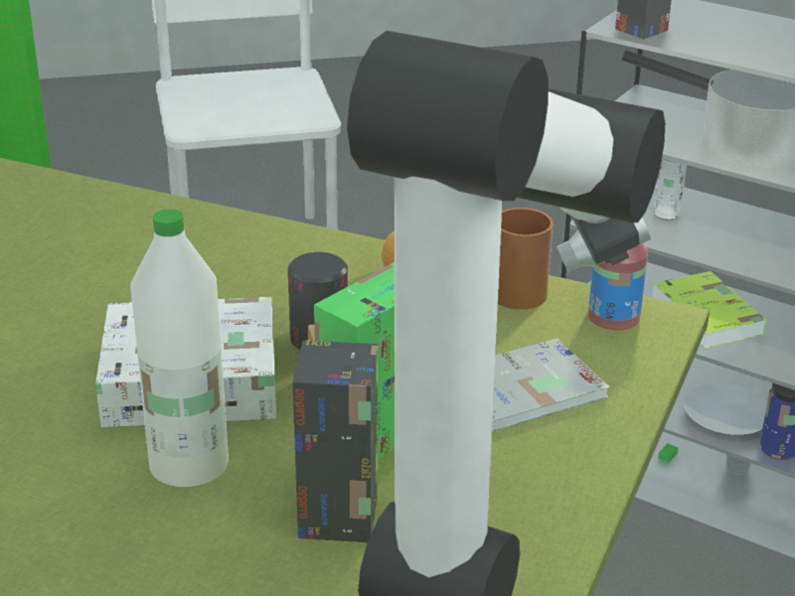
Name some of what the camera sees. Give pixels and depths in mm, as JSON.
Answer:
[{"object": "bottle", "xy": [618, 291], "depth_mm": 1756}, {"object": "box", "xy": [336, 440], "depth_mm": 1365}]

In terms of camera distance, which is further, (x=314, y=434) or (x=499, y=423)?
(x=499, y=423)

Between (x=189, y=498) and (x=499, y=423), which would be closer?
(x=189, y=498)

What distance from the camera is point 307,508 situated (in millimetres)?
1414

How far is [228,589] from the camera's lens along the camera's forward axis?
54.00 inches

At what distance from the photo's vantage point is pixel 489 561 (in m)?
1.14

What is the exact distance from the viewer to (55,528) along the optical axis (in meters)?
1.45

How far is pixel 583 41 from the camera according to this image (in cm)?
252.3

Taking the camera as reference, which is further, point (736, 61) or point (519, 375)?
point (736, 61)

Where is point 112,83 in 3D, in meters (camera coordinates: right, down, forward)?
(-1.000, -0.752, 4.854)

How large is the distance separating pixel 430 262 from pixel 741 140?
64.23 inches

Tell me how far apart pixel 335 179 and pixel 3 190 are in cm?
150.6

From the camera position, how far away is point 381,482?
151.7cm

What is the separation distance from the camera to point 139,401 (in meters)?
1.58

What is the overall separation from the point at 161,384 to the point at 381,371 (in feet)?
0.77

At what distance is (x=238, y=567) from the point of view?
55.06 inches

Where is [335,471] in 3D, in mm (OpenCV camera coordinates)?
(-62, 174, 1386)

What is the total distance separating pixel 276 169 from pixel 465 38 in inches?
47.82
